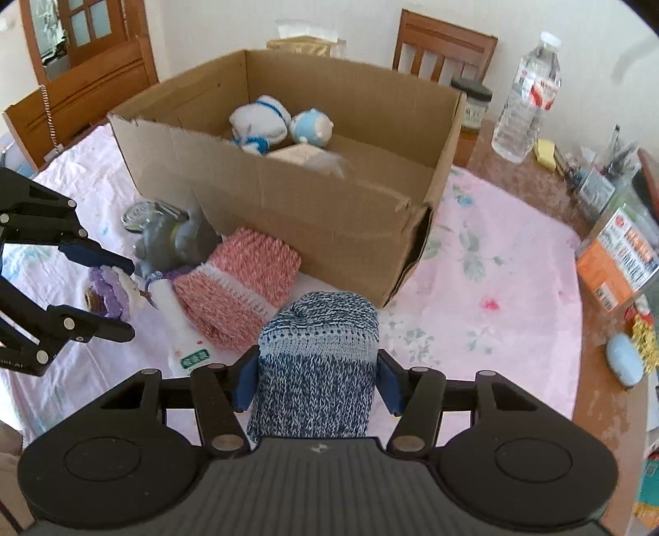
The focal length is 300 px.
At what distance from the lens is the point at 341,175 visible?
23.8 centimetres

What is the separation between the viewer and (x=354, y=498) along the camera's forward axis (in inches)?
1.63

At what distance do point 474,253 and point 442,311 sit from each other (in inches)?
3.11

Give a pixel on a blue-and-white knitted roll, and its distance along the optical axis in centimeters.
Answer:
[319, 359], 11.8 centimeters

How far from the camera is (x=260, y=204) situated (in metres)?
0.193

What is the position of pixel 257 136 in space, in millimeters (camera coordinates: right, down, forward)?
(-67, -158, 301)

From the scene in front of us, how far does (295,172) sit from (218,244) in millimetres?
103

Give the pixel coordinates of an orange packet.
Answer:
(618,256)

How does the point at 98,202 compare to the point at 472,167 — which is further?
the point at 472,167

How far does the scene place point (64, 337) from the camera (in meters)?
0.116

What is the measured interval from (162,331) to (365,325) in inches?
6.23

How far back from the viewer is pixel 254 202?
0.195 m

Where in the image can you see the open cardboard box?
(329, 215)

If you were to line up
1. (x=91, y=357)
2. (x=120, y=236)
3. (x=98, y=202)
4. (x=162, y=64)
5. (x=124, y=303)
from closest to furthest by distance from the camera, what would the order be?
1. (x=124, y=303)
2. (x=91, y=357)
3. (x=120, y=236)
4. (x=98, y=202)
5. (x=162, y=64)

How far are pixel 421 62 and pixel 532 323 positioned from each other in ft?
3.839

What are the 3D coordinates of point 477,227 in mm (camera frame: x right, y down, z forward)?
(162, -57, 282)

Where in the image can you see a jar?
[475, 105]

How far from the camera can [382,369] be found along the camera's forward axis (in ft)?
0.385

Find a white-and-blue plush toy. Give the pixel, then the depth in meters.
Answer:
(263, 122), 0.304 meters

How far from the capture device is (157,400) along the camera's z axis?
2.65 inches

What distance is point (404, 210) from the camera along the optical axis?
142 mm

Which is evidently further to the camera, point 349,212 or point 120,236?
point 120,236

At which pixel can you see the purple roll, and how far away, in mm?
[109, 289], 155 mm
